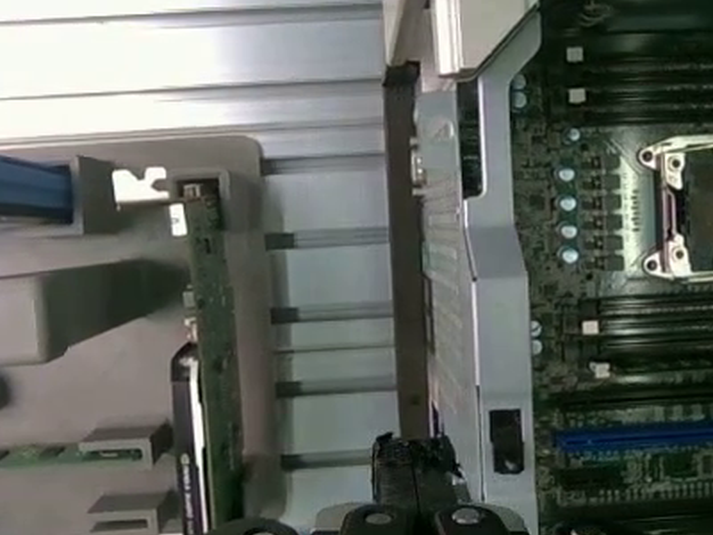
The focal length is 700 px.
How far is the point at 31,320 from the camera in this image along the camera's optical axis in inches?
9.09

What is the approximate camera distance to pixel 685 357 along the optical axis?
35.6 centimetres

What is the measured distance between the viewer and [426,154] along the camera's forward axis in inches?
12.39

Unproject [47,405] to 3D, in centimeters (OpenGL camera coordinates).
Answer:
(-16.2, -7.3, -37.5)

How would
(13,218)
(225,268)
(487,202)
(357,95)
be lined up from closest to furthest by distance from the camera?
1. (487,202)
2. (13,218)
3. (225,268)
4. (357,95)

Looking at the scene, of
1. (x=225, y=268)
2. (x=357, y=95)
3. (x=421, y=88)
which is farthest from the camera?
(x=357, y=95)

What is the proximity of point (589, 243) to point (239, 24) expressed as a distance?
21.5 centimetres

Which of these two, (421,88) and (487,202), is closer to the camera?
(487,202)

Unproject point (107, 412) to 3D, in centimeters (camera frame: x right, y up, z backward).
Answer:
(-13.1, -7.7, -37.6)

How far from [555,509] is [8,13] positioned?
15.29 inches

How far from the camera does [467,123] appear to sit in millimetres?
220

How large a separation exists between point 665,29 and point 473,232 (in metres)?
0.20

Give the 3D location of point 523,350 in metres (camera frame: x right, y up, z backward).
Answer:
(0.050, -0.025, -0.208)

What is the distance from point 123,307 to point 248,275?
6.6cm

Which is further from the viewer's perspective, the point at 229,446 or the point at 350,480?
the point at 350,480

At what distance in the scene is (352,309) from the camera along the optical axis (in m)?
0.38

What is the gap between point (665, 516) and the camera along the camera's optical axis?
14.31 inches

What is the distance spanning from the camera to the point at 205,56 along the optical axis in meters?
0.37

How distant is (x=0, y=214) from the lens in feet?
0.91

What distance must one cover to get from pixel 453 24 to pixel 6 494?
0.33 metres

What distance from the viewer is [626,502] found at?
1.194 ft

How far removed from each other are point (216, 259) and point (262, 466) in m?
0.12

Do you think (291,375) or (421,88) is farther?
(291,375)
